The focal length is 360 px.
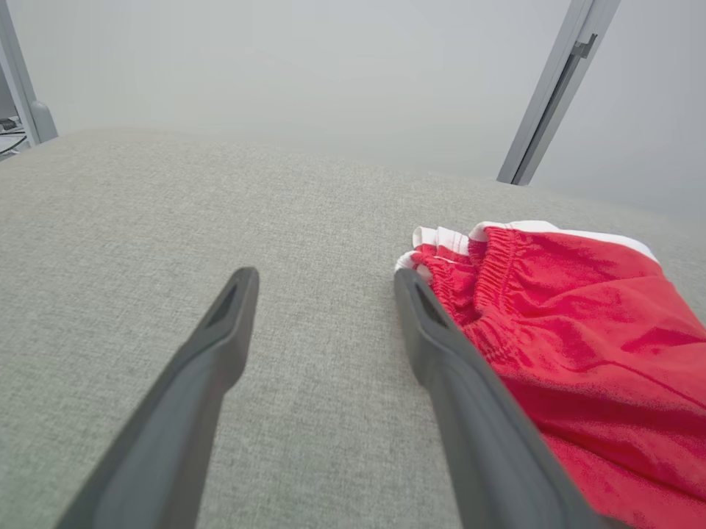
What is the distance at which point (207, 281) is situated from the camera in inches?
8.53

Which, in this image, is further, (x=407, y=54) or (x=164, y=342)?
(x=407, y=54)

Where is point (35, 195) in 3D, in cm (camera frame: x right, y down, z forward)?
(-25.2, -5.5, 27.0)

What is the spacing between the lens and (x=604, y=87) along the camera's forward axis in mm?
580

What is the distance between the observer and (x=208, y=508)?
0.447 feet

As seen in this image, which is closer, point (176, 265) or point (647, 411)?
point (647, 411)

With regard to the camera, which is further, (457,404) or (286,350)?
(286,350)

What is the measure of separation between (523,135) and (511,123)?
34 millimetres

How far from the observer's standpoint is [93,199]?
0.271m

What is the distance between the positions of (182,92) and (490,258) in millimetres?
681

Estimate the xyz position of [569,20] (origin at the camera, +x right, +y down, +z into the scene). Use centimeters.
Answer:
(32.5, -36.6, 52.8)

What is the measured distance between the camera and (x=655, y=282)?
211 millimetres

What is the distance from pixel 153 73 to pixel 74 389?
0.682 metres

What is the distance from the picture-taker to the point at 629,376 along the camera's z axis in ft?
0.510

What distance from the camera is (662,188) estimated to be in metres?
0.662

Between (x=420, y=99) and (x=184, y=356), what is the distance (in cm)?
64.4

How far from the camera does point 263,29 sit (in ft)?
1.890

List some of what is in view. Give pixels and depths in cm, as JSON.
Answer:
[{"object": "garment", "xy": [589, 345], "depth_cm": 16.6}]
